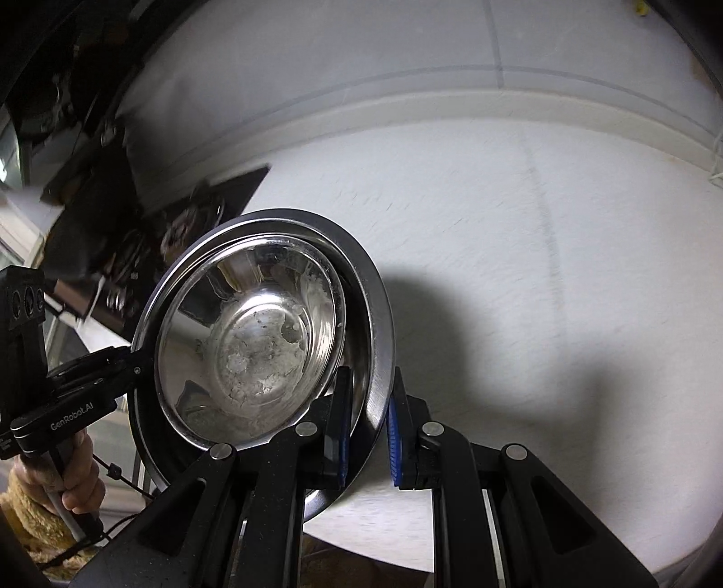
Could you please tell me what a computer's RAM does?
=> RAM temporarily stores the data and programs that a computer is actively using.
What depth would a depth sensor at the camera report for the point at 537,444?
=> 14.2 centimeters
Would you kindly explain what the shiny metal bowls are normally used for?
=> They are normally used for mixing, washing or holding food.
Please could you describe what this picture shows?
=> Black grippers hold nested metal bowls above a pale countertop, with a stove and a hand gripping a black device at the left.
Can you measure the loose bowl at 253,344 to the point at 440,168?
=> 28.7 centimeters
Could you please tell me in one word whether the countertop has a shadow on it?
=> Yes
